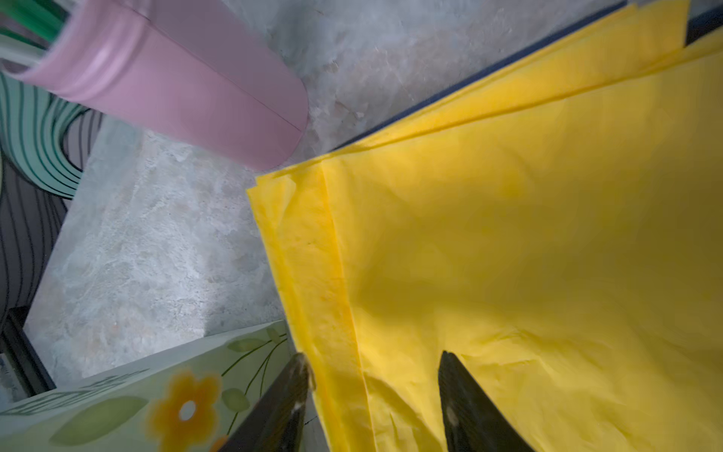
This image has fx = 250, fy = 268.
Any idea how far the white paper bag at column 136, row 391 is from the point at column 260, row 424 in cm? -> 11.5
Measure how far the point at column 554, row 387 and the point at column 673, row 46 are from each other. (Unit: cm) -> 15.0
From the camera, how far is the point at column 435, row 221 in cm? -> 12.5
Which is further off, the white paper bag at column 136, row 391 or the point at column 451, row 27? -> point at column 451, row 27
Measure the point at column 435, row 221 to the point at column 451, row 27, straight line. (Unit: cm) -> 17.8
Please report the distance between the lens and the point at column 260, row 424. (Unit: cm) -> 6.6
